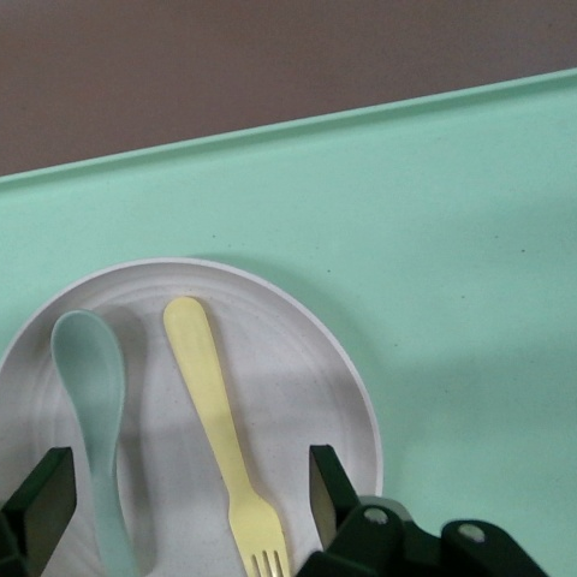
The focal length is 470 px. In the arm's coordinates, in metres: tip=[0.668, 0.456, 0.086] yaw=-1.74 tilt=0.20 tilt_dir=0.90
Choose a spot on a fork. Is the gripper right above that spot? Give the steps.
Fork: at (220, 426)
Spot straight below the gripper: (224, 406)
Error right in the image ~ -0.002 m
Error up in the image ~ -0.010 m
Image right, in the arm's axes = (cos(yaw), sin(yaw)) = (cos(-1.74), sin(-1.74)) = (-0.168, -0.986)
Image up, in the arm's axes = (-sin(yaw), cos(yaw)) = (0.986, -0.168)
Move = error right * image right + error up * image up = -0.002 * (-0.168, -0.986) + (-0.010) * (0.986, -0.168) = (-0.010, 0.004) m
Target = tip + move = (0.668, 0.456) + (-0.010, 0.004) = (0.658, 0.460) m
Length of the move = sqrt((-0.010)**2 + 0.004**2) = 0.011 m
Lined up (within 0.02 m)? 0.011 < 0.02, so yes
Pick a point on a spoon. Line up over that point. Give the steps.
Spoon: at (94, 421)
Spot straight below the gripper: (224, 406)
Error right in the image ~ -0.064 m
Error up in the image ~ -0.006 m
Image right, in the arm's axes = (cos(yaw), sin(yaw)) = (cos(-1.74), sin(-1.74)) = (-0.168, -0.986)
Image up, in the arm's axes = (-sin(yaw), cos(yaw)) = (0.986, -0.168)
Move = error right * image right + error up * image up = -0.064 * (-0.168, -0.986) + (-0.006) * (0.986, -0.168) = (0.005, 0.064) m
Target = tip + move = (0.668, 0.456) + (0.005, 0.064) = (0.673, 0.520) m
Length of the move = sqrt(0.005**2 + 0.064**2) = 0.064 m
Already lined up (within 0.02 m)? 0.064 >= 0.02, so no
